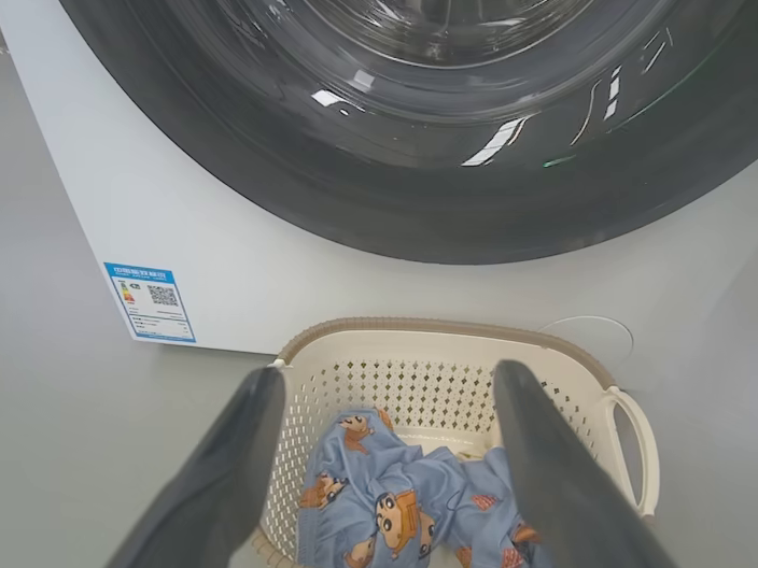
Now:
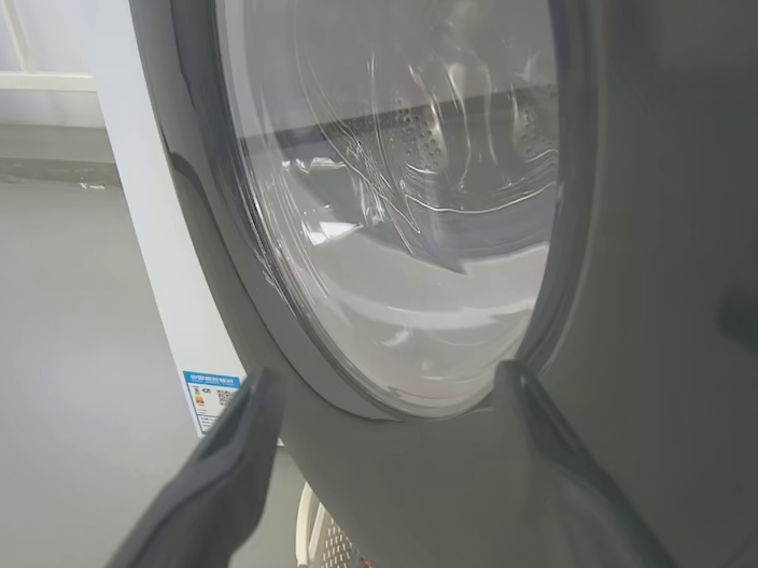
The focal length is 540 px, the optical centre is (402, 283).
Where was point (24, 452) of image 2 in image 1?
out of view
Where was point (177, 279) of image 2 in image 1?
[84, 149]
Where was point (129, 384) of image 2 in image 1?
[54, 279]
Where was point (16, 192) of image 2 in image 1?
out of view
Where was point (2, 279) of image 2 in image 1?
out of view
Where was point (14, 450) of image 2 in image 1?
out of view
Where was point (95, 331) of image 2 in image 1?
[13, 219]
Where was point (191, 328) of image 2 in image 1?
[109, 212]
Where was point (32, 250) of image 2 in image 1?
out of view
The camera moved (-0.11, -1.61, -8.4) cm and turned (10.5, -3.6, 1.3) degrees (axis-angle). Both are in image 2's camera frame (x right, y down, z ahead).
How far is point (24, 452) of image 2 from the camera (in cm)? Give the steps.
Same point in image 1: out of view, so can't triangulate
Depth by eye ≈ 65.3 cm
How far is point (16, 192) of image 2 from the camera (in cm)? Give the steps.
Same point in image 1: out of view, so can't triangulate
Depth by eye ≈ 123.6 cm
